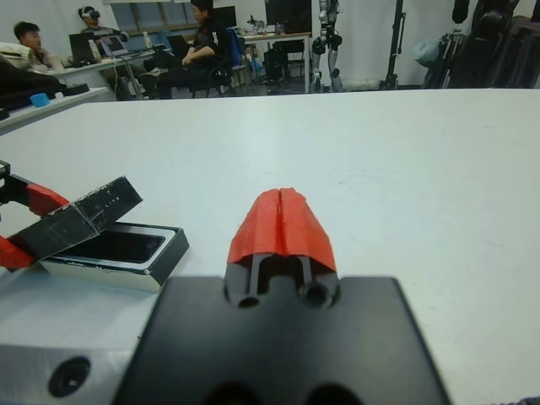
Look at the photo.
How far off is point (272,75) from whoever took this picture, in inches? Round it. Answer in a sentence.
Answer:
From the lens, point (272,75) is about 124 inches away.
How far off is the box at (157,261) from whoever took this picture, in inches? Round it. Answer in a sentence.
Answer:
From the lens, the box at (157,261) is about 7 inches away.
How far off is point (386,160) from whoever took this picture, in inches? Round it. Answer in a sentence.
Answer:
From the lens, point (386,160) is about 12 inches away.
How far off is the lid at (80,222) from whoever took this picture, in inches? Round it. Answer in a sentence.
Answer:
From the lens, the lid at (80,222) is about 7 inches away.
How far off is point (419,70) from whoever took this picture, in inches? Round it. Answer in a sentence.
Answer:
From the lens, point (419,70) is about 101 inches away.
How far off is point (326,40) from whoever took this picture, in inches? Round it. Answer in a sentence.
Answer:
From the lens, point (326,40) is about 90 inches away.
